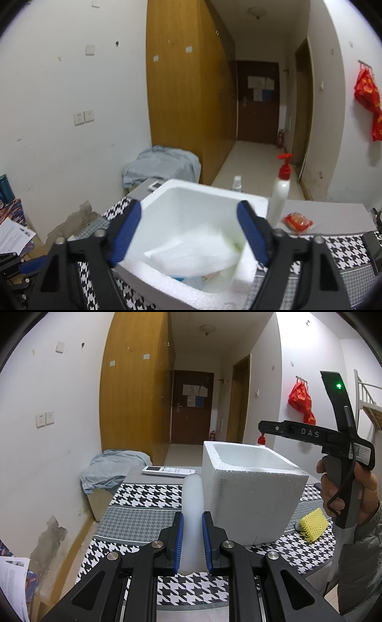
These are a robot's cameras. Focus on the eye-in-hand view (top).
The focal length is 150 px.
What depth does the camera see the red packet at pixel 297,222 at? Roughly 11.0 in.
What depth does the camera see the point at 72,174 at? Roughly 30.7 in.
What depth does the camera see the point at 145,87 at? Roughly 53.4 in.
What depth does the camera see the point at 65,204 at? Roughly 28.6 in.
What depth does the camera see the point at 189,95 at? Roughly 48.8 in.
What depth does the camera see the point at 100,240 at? Roughly 2.3 in.
